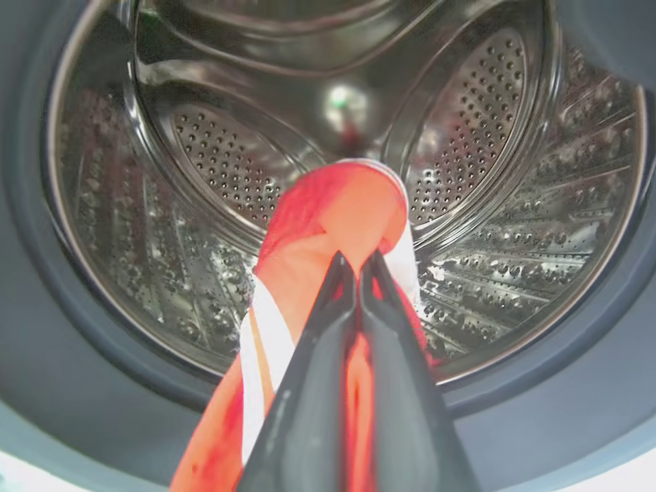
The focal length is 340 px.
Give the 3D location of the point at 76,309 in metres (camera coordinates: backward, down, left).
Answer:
(-0.172, 0.031, 0.120)

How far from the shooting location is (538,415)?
0.210m

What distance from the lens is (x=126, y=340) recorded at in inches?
8.28

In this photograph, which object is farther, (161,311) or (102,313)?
(161,311)

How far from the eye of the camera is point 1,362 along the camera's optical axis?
13.9cm

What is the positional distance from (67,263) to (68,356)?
0.141 ft

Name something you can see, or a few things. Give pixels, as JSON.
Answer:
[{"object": "steel drum", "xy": [476, 137]}, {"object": "red garment", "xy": [333, 212]}]

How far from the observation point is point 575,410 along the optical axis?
0.192 meters

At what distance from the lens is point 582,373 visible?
0.646 ft

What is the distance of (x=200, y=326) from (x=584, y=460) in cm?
27.3

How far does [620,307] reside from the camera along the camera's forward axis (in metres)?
0.183

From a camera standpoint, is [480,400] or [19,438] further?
[480,400]

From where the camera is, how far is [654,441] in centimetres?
14.6

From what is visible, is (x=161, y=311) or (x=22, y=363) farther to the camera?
(x=161, y=311)

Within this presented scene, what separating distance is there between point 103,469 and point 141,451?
3.3cm

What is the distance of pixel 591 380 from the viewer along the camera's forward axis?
0.189 metres

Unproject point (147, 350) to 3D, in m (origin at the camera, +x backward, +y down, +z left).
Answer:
(-0.226, 0.066, 0.113)

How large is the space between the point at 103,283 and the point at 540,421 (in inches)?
10.97
